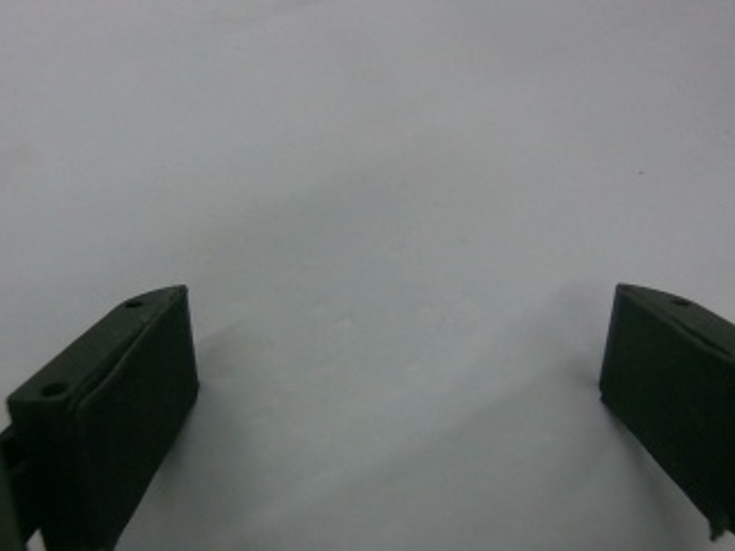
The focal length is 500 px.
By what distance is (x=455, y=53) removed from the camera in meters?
0.154

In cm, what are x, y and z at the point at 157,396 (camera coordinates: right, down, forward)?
(-3.2, 1.8, 7.5)

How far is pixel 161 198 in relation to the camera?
0.415 feet

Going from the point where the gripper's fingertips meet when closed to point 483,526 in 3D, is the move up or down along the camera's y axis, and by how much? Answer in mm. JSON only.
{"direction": "down", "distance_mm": 40}

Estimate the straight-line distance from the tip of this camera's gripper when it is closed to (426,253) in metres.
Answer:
0.016

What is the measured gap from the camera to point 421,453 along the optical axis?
0.100 metres

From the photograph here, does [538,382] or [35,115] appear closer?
[538,382]

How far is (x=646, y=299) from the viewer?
0.267 feet

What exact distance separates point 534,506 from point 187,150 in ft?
0.390

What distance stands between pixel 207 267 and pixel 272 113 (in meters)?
0.051

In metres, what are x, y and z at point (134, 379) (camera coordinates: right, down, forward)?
(-0.032, 0.015, 0.069)

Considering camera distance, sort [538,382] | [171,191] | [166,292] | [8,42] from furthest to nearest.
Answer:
[8,42] > [171,191] > [538,382] > [166,292]

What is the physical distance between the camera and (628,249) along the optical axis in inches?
4.82

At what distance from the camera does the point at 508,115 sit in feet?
0.467

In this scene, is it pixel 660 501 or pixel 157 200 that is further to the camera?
pixel 157 200

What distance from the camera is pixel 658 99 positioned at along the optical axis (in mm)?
147

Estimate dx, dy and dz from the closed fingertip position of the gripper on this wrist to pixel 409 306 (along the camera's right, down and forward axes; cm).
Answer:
(0.2, 0.0, 0.1)

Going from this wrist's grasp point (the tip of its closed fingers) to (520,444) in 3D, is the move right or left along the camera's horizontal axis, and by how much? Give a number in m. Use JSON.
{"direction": "right", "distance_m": 0.023}

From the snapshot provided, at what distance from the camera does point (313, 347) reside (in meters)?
0.109

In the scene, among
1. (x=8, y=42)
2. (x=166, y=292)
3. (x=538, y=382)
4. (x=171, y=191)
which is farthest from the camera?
(x=8, y=42)

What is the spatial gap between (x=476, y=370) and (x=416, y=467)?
0.024 m

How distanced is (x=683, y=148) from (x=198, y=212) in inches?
5.19

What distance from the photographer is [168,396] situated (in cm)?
7.9

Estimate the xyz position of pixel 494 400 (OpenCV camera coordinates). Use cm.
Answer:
(2.7, 2.6, 10.5)

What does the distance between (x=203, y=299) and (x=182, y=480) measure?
0.127 feet

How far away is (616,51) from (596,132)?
3.6cm
